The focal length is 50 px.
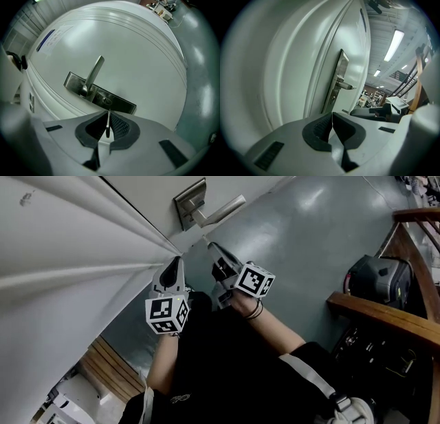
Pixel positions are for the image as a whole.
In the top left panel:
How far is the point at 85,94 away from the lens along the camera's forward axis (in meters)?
0.14

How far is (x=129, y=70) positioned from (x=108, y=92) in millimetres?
130

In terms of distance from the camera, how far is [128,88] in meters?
0.21

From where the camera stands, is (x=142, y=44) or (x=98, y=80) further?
(x=142, y=44)

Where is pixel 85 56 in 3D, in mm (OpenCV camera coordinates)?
(-108, -133, 205)

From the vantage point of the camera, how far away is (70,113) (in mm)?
182

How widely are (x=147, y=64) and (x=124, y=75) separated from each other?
0.481 feet

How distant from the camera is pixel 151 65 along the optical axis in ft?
0.73

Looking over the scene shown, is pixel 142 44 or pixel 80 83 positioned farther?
pixel 142 44

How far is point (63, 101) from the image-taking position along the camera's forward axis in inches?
7.39

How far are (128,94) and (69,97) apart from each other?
25.6 cm

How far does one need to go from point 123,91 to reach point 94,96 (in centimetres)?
11.7

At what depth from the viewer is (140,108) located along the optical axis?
0.680 ft

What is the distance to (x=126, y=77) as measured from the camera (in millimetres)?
210

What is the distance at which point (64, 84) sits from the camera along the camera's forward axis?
189 millimetres

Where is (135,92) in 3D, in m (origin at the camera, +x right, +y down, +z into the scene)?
(0.108, 0.027, 0.209)
